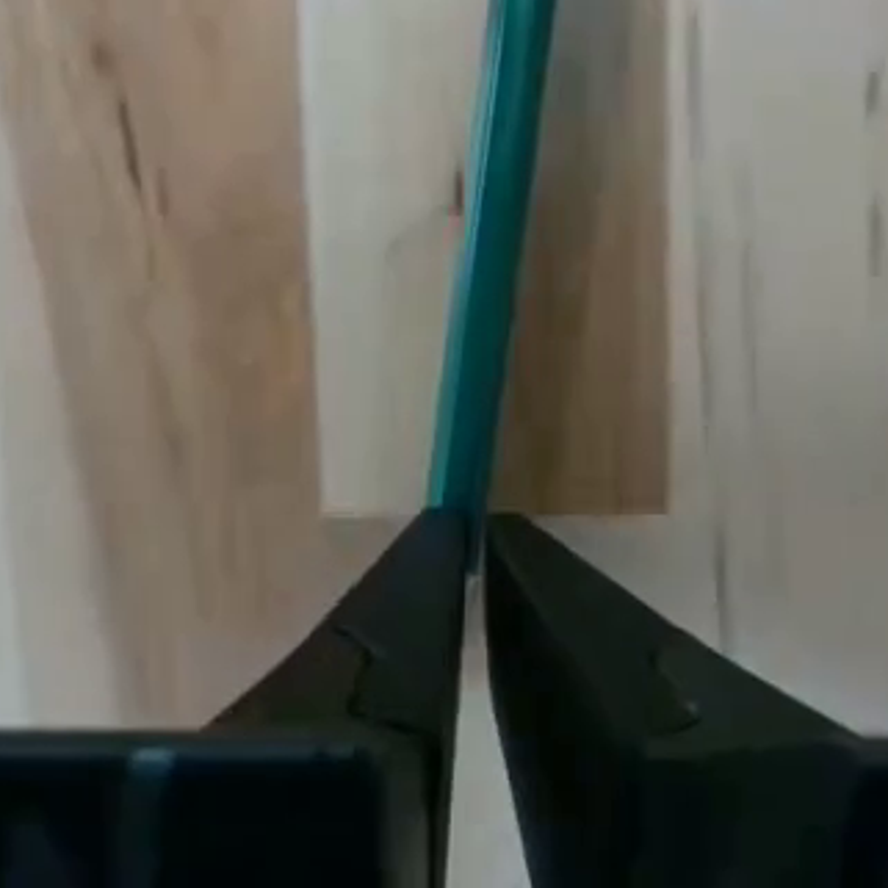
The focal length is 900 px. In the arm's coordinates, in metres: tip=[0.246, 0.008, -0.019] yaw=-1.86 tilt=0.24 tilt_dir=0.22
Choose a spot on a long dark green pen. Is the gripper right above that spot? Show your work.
Long dark green pen: at (493, 167)
Spot straight below the gripper: (487, 556)
Error right in the image ≈ 0.000 m
Error up in the image ≈ 0.044 m
Image right, in the arm's axes = (cos(yaw), sin(yaw)) = (cos(-1.86), sin(-1.86)) = (-0.285, -0.958)
Image up, in the arm's axes = (-sin(yaw), cos(yaw)) = (0.958, -0.285)
Move = error right · image right + error up · image up = 0.000 · (-0.285, -0.958) + 0.044 · (0.958, -0.285) = (0.042, -0.013) m
Goal = tip + move = (0.246, 0.008) + (0.042, -0.013) = (0.288, -0.005) m
Length of the move = √(0.042² + (-0.013)²) = 0.044 m
Lined up (within 0.02 m)? 0.044 ≥ 0.02, so no
